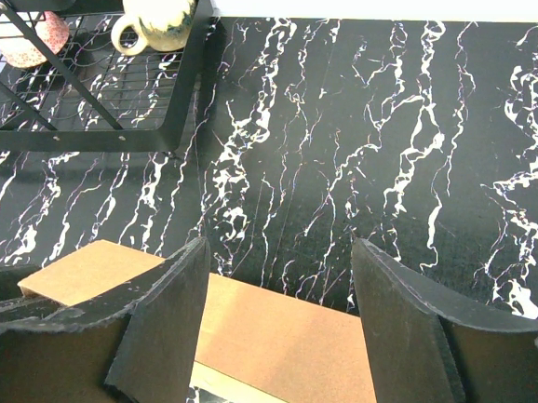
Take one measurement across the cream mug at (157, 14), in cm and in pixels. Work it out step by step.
Physical size ~ 9.5 cm
Edges: (124, 14), (194, 14)
Size in the image = 194 - 124 = 70 px
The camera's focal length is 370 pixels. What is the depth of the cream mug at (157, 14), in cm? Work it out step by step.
Distance from the camera = focal length * physical size / size in the image = 370 * 9.5 / 70 = 50.2 cm
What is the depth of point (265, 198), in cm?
44.6
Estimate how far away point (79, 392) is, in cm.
5.9
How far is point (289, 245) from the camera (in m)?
0.42
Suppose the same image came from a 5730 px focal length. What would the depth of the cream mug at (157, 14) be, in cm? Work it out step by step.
Distance from the camera = focal length * physical size / size in the image = 5730 * 9.5 / 70 = 777.6 cm
